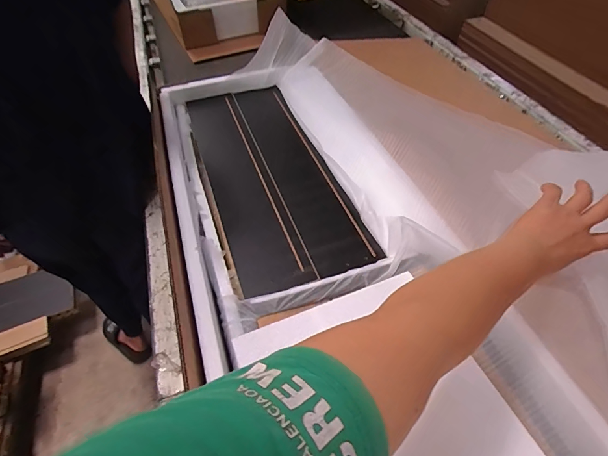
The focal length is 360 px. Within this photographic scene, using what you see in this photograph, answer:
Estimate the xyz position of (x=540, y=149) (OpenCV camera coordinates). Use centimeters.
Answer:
(44.1, -14.6, 67.6)

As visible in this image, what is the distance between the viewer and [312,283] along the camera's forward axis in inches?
20.50

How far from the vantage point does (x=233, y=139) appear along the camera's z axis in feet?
2.546

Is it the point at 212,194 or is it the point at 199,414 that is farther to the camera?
the point at 212,194

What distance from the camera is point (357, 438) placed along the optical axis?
0.585ft

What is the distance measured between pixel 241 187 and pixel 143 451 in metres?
0.595

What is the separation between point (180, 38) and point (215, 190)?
768 millimetres

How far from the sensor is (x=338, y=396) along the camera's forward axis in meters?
0.185

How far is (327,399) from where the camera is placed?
182 millimetres

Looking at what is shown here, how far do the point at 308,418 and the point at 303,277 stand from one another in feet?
1.241

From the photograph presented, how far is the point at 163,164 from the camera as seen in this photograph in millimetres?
624

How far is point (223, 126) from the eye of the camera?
80.4 cm

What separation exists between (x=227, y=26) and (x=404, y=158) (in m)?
0.859

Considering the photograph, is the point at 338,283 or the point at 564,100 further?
the point at 564,100

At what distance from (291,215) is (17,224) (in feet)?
2.120

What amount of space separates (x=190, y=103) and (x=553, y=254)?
0.769m

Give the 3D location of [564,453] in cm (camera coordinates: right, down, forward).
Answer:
(26.5, 22.9, 36.9)

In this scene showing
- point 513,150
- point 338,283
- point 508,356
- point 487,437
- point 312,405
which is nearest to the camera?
point 312,405

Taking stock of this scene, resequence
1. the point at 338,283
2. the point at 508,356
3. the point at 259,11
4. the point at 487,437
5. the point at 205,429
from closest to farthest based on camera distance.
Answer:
the point at 205,429, the point at 487,437, the point at 508,356, the point at 338,283, the point at 259,11

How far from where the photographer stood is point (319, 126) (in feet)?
2.460

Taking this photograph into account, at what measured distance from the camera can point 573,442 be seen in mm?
369

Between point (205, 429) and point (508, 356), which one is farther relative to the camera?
point (508, 356)

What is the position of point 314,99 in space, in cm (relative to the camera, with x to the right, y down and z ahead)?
(2.2, -28.3, 80.1)
